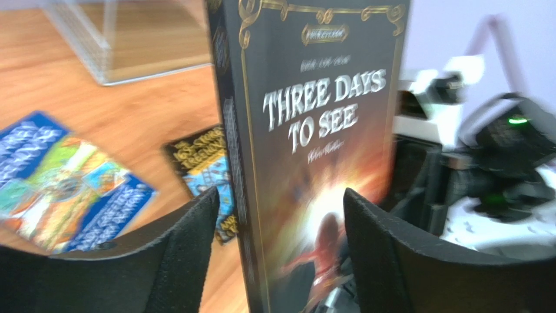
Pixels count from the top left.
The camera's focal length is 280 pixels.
What is the separation between the fingertips and the book near 74,197?
[A] 83 mm
[B] 342 mm
[C] 169 mm
Answer: [B] 342 mm
